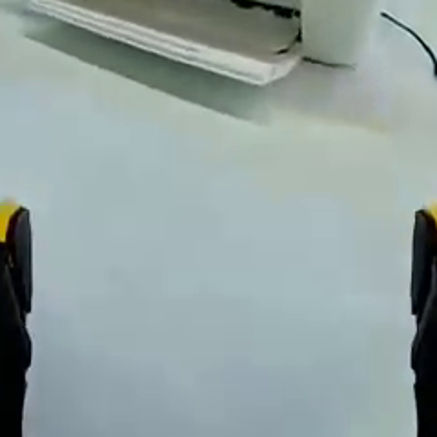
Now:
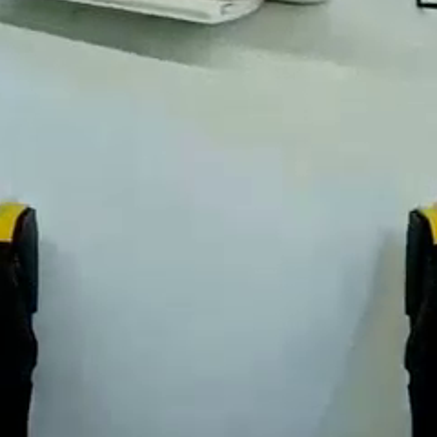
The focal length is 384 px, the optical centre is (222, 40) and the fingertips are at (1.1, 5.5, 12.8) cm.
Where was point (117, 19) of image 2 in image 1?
[166, 63]
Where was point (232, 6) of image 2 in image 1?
[276, 68]
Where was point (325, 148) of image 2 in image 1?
[346, 203]
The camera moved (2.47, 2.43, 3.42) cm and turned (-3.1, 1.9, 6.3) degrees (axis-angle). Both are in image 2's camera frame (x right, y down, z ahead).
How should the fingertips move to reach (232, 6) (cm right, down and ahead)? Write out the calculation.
Same point in image 1: (276, 68)
Lens distortion: small
With the camera's turn undone = (276, 68) rotated by (3.1, -1.9, -6.3) degrees = (265, 42)
Disparity in y = 42 − 6 = 36 px
Pixels from centre = 42 − 40 = 2 px
Depth = (focal length × move down − pixels from centre × move ahead) ÷ disparity = (384 × 2.43 − 2 × 3.42) ÷ 36 = (933.12 − 6.84) ÷ 36 = 926.28 ÷ 36 = 25.7 cm
Right of the camera = (x − centre x) × depth ÷ focal length = (232 − 222) × 25.7 ÷ 384 = 0.7 cm
Down from the camera = (y − centre y) × depth ÷ focal length = (6 − 40) × 25.7 ÷ 384 = -2.3 cm
From the fingertips = (right, down, depth) − fingertips = (0.7, -2.3, 25.7) − (1.1, 5.5, 12.8) = (-0.4, -7.8, 12.9) cm
Is that point where the fingertips would close? no
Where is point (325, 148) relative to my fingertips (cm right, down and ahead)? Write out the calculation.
Same point in image 1: (346, 203)
Lens distortion: too large to triangulate
Estimated depth ≈ 15.9 cm
Right of the camera ≈ 4.5 cm
Down from the camera ≈ 4.7 cm
From the fingertips = (right, down, depth) − fingertips = (4.5, 4.7, 15.9) − (1.1, 5.5, 12.8) = (3.4, -0.8, 3.1) cm
Is that point where the fingertips would close? no
